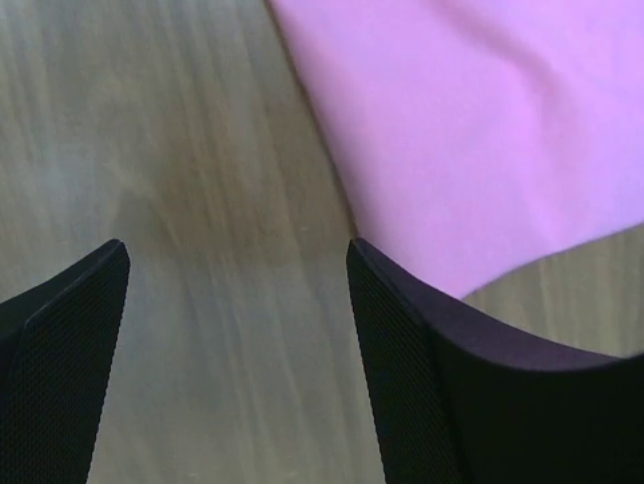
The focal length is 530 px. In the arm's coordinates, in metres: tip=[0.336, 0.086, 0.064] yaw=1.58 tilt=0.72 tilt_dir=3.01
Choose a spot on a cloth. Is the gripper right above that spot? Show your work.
Cloth: at (478, 8)
Going straight down, the gripper lands at: (225, 216)
Gap right in the picture ≈ 0.092 m
Gap up in the picture ≈ 0.073 m
Picture right, in the arm's axes = (cos(yaw), sin(yaw)) = (cos(1.58), sin(1.58)) = (-0.009, 1.000)
Picture up, in the arm's axes = (-sin(yaw), cos(yaw)) = (-1.000, -0.009)
Move = gap right × picture right + gap up × picture up = 0.092 × (-0.009, 1.000) + 0.073 × (-1.000, -0.009) = (-0.074, 0.091) m
New position = tip + move = (0.336, 0.086) + (-0.074, 0.091) = (0.262, 0.177) m
Length of the move = √((-0.074)² + 0.091²) = 0.117 m
Lined up (within 0.02 m)? 0.117 ≥ 0.02, so no
